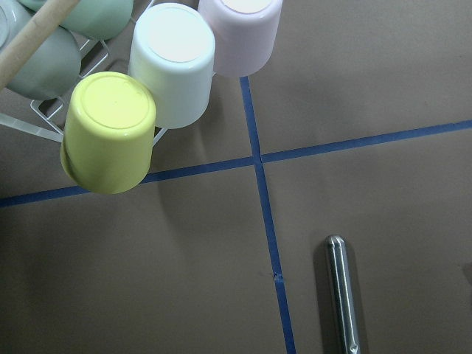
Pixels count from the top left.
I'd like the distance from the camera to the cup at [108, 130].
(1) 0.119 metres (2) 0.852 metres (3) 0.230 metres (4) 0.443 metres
(3) 0.230 metres

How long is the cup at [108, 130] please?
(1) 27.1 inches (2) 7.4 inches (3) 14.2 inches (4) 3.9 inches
(4) 3.9 inches

